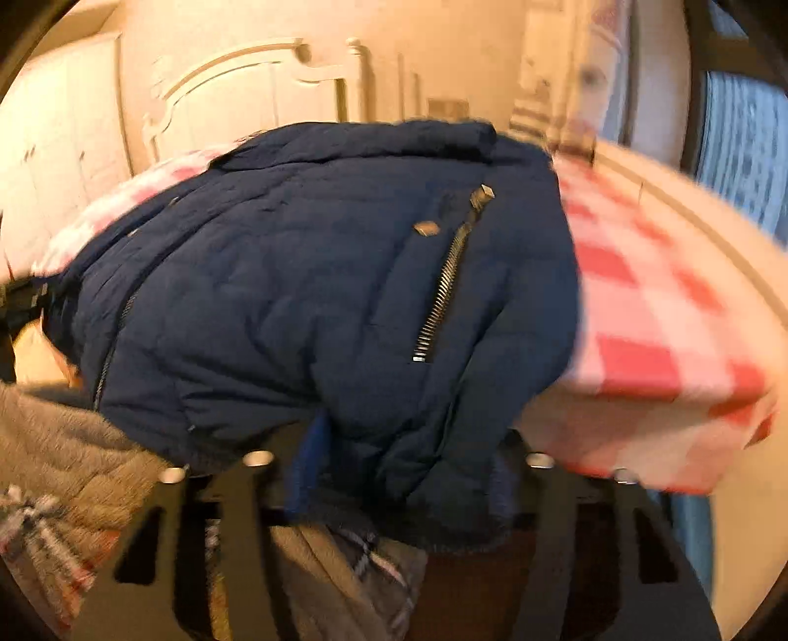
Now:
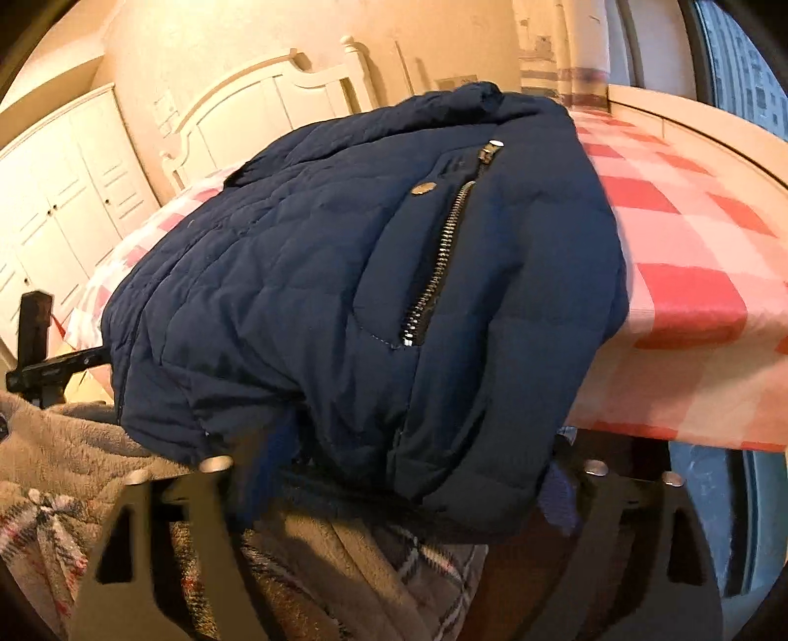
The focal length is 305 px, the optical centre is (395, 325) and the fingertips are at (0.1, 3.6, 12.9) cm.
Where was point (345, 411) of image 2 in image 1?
[359, 416]
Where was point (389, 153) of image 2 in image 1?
[386, 176]
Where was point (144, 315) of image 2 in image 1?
[136, 298]
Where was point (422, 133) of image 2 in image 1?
[415, 161]
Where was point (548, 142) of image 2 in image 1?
[533, 195]
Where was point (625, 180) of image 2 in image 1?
[596, 247]
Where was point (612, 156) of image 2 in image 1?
[588, 219]
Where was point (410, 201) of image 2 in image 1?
[413, 236]
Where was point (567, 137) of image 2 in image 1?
[549, 193]
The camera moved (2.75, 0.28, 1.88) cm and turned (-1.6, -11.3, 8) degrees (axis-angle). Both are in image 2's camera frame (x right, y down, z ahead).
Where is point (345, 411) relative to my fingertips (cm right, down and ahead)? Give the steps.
Same point in image 1: (359, 416)
Lens distortion: small
Corrected for the turn = (359, 416) rotated by (1.6, 11.3, -8) degrees = (432, 407)
Parallax in x = 432 - 345 = 87 px
Pixels from centre = 432 - 395 = 37 px
Depth = (focal length × move right - pixels from centre × move ahead) / parallax = (305 × 2.75 - 37 × 1.88) / 87 = (838.75 - 69.56) / 87 = 769.19 / 87 = 8.8 cm
Right of the camera = (x - centre x) × depth / focal length = (345 - 395) × 8.8 / 305 = -1.4 cm
Down from the camera = (y - centre y) × depth / focal length = (411 - 325) × 8.8 / 305 = 2.5 cm
Offset = (right, down, depth) - fingertips = (-1.4, 2.5, 8.8) - (0.1, 3.6, 12.9) = (-1.5, -1.1, -4.1) cm
Is that point where the fingertips would close? no
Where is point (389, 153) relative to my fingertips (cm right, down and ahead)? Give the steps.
Same point in image 1: (386, 176)
Lens distortion: large, but it mostly cancels out here
Corrected for the turn = (386, 176) rotated by (1.6, 11.3, -8) degrees = (425, 163)
Parallax in x = 425 - 389 = 36 px
Pixels from centre = 425 - 395 = 30 px
Depth = (focal length × move right - pixels from centre × move ahead) / parallax = (305 × 2.75 - 30 × 1.88) / 36 = (838.75 - 56.4) / 36 = 782.35 / 36 = 21.7 cm
Right of the camera ≈ -0.5 cm
Down from the camera ≈ -13.8 cm
Offset = (right, down, depth) - fingertips = (-0.5, -13.8, 21.7) - (0.1, 3.6, 12.9) = (-0.6, -17.4, 8.8) cm
Is that point where the fingertips would close? no
